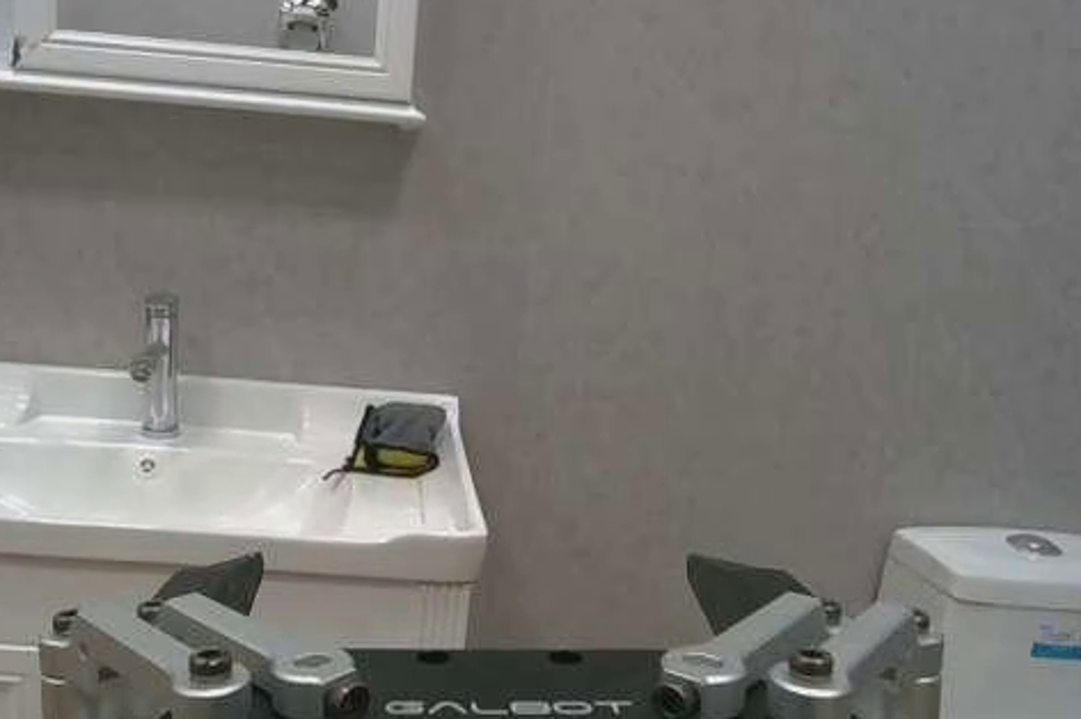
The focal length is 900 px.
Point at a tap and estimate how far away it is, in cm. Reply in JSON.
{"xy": [156, 365], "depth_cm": 117.7}
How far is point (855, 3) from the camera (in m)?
1.18
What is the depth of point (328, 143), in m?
1.21
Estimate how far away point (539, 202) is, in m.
1.23
